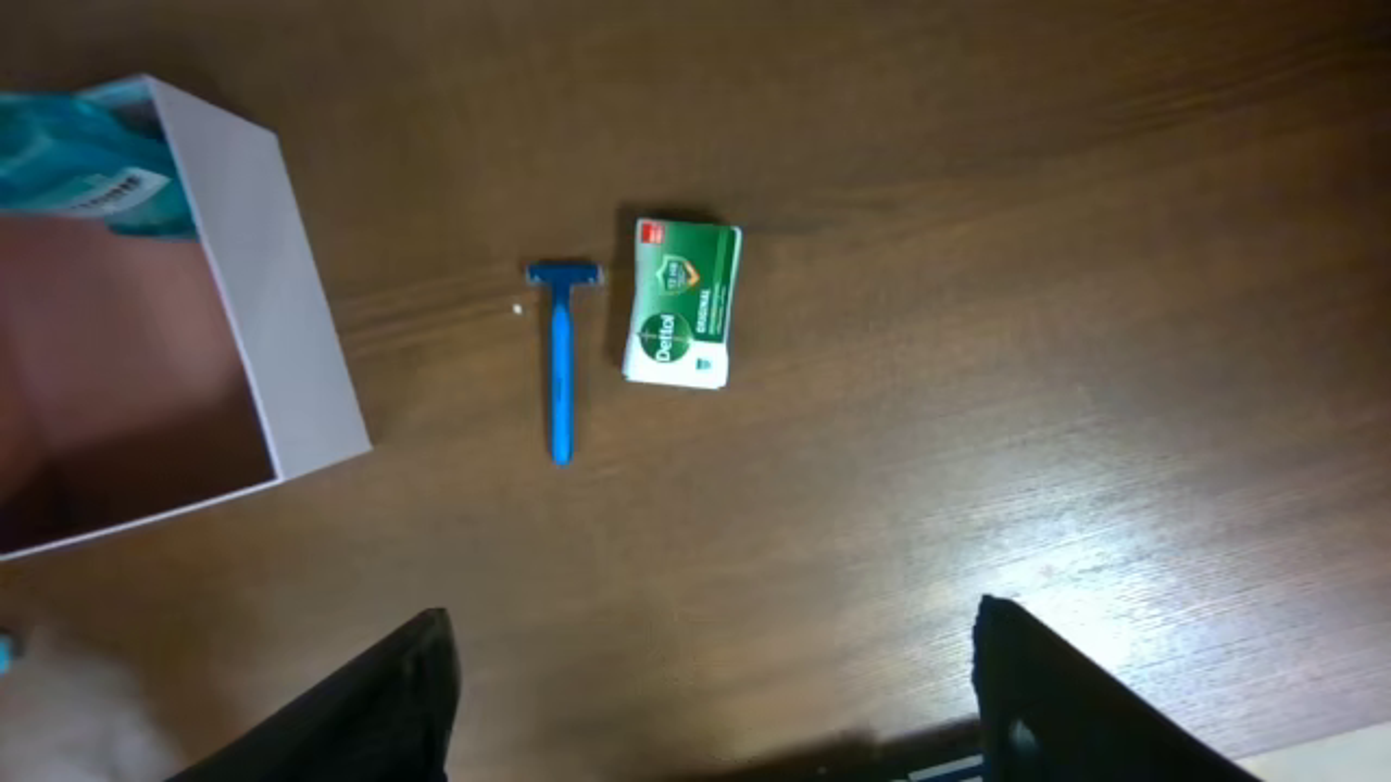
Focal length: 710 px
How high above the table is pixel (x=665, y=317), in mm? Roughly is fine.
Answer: 30 millimeters
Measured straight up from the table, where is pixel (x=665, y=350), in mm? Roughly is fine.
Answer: 29 millimeters
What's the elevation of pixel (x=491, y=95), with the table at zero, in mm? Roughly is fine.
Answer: 0 millimeters
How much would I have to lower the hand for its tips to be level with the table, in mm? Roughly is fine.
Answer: 318 millimeters
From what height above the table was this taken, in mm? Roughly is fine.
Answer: 409 millimeters
